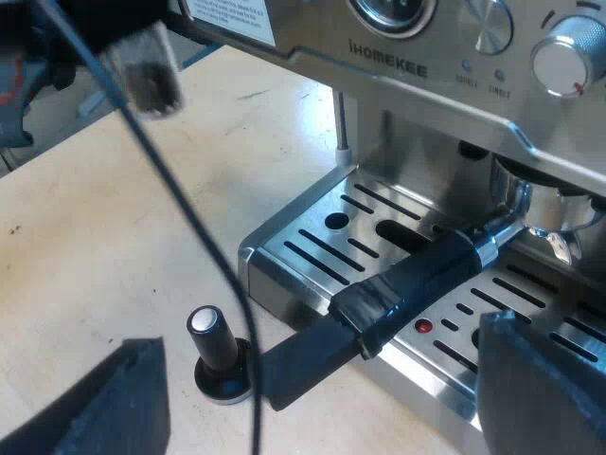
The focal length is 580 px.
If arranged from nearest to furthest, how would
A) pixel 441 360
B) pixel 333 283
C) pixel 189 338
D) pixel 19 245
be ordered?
1. pixel 441 360
2. pixel 333 283
3. pixel 189 338
4. pixel 19 245

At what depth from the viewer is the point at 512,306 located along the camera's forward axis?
1.211 feet

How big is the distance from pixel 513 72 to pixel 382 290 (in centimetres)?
11.1

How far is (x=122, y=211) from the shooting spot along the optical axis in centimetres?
57.7

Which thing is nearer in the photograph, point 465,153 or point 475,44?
point 475,44

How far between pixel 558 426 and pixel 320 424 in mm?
325

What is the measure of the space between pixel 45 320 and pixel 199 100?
1.062ft

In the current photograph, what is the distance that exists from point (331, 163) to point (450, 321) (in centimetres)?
25.5

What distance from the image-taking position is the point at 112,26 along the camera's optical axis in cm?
36.3

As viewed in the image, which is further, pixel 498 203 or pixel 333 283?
pixel 333 283

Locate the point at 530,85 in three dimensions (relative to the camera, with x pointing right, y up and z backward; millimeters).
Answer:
(68, 48, -182)

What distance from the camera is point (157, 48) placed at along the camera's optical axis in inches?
16.29

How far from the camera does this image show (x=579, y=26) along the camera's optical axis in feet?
0.512

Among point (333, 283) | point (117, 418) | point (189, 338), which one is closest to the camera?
point (117, 418)

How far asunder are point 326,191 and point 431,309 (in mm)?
143

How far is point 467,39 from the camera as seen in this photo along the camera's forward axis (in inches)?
7.43

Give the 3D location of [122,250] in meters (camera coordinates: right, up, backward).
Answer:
(-0.175, -0.011, -0.537)

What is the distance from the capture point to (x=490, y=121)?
7.93 inches

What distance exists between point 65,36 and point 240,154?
29.5 centimetres

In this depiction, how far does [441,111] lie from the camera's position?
21.6 cm

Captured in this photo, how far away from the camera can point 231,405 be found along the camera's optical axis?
411 millimetres

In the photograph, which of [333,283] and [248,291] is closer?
[333,283]

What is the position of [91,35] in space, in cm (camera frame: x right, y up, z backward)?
(-13.3, 12.3, -35.3)
